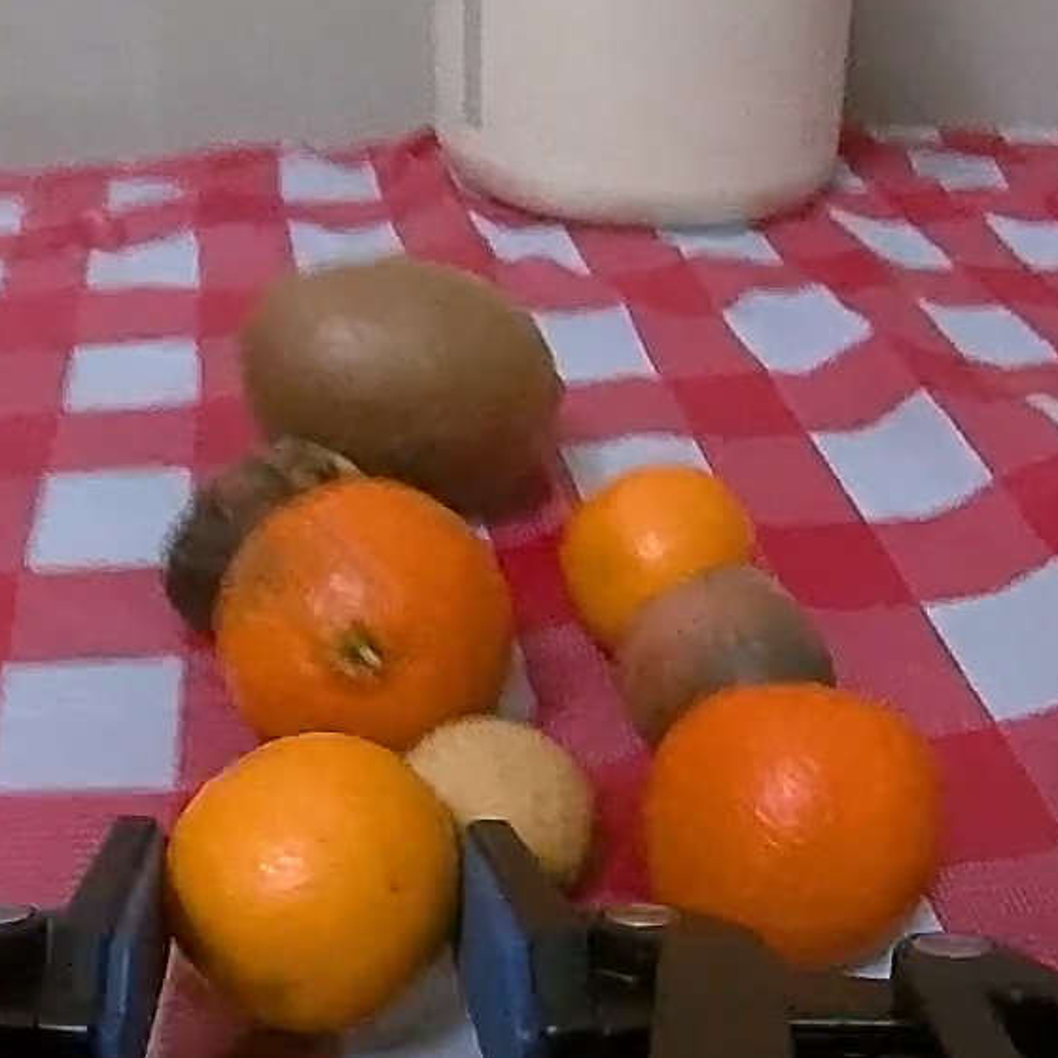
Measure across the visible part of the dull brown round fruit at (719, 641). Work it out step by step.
Physical span ≈ 2.9 cm
Endpoints: (614, 675), (807, 613)
Span in the image = √((807 − 614)² + (675 − 613)²) = 203 px
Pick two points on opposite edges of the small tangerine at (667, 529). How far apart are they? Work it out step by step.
Physical span ≈ 3.1 cm
Endpoints: (568, 599), (726, 489)
Span in the image = √((726 − 568)² + (599 − 489)²) = 193 px
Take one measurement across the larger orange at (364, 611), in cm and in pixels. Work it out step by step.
Physical span ≈ 4.2 cm
Endpoints: (214, 598), (514, 624)
Span in the image = √((514 − 214)² + (624 − 598)²) = 301 px
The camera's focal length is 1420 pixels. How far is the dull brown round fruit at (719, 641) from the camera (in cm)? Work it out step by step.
Depth = focal length × physical span ÷ span in the image = 1420 × 2.9 ÷ 203 = 20.3 cm
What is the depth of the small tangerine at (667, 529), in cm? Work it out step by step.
Depth = focal length × physical span ÷ span in the image = 1420 × 3.1 ÷ 193 = 22.8 cm
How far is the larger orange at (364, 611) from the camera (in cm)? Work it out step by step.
Depth = focal length × physical span ÷ span in the image = 1420 × 4.2 ÷ 301 = 19.8 cm
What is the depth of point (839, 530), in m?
0.260
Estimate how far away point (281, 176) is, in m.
0.433
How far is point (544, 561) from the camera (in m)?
0.253
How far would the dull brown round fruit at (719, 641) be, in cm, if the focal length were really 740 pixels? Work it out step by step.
Depth = focal length × physical span ÷ span in the image = 740 × 2.9 ÷ 203 = 10.6 cm
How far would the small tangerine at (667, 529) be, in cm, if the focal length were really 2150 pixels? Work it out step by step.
Depth = focal length × physical span ÷ span in the image = 2150 × 3.1 ÷ 193 = 34.5 cm
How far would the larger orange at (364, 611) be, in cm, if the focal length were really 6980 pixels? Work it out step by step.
Depth = focal length × physical span ÷ span in the image = 6980 × 4.2 ÷ 301 = 97.4 cm
